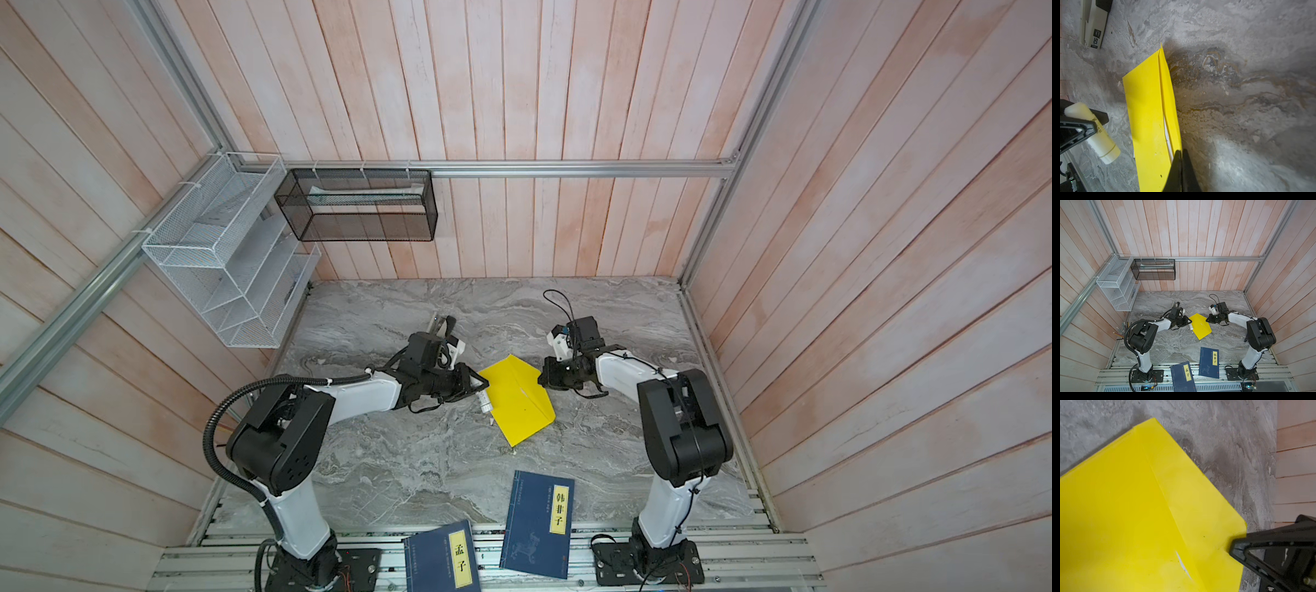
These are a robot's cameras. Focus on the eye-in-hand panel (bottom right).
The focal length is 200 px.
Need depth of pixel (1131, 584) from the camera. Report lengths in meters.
0.133 m

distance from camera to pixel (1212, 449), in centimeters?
26.7 cm

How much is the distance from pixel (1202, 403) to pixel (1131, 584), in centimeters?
19.6 cm

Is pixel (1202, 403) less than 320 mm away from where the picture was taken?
yes

